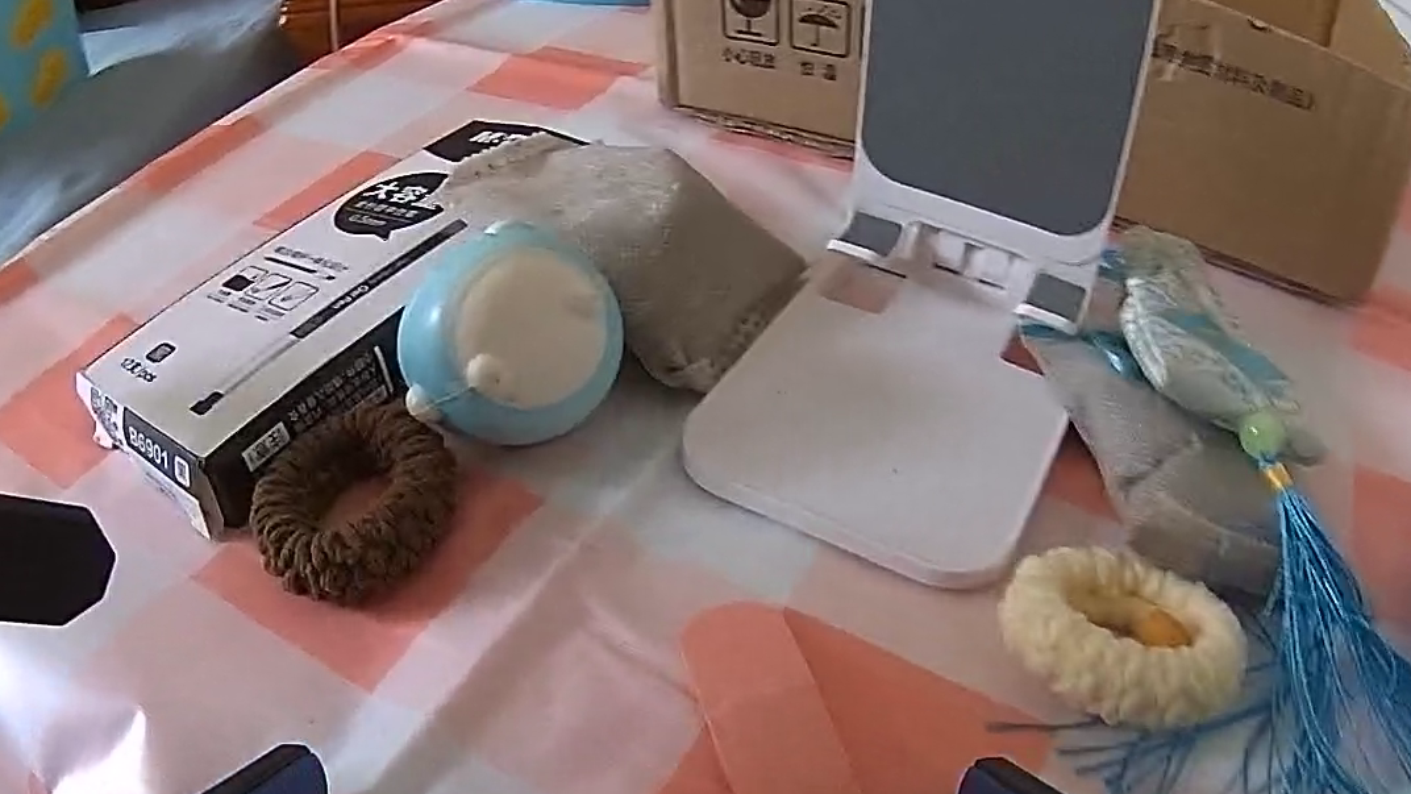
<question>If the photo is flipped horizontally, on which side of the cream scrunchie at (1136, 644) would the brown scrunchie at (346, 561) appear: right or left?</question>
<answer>right</answer>
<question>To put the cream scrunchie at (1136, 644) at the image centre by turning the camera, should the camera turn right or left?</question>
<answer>right</answer>
